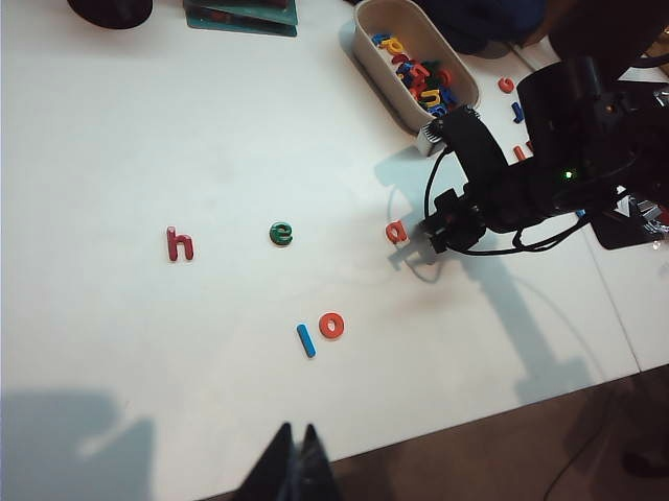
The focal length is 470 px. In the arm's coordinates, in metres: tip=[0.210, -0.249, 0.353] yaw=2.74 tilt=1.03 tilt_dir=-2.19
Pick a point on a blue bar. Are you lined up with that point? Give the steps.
Blue bar: at (305, 338)
Going straight down, the gripper lands at: (184, 482)
Error right in the picture ≈ 0.086 m
Error up in the picture ≈ 0.122 m
Picture right, in the arm's axes = (cos(yaw), sin(yaw)) = (cos(2.74), sin(2.74)) = (-0.920, 0.391)
Picture up, in the arm's axes = (-sin(yaw), cos(yaw)) = (-0.391, -0.920)
Move = error right × picture right + error up × picture up = 0.086 × (-0.920, 0.391) + 0.122 × (-0.391, -0.920) = (-0.127, -0.079) m
Goal = tip + move = (0.210, -0.249) + (-0.127, -0.079) = (0.083, -0.328) m
Length of the move = √((-0.127)² + (-0.079)²) = 0.150 m
Lined up (within 0.02 m)? 0.150 ≥ 0.02, so no
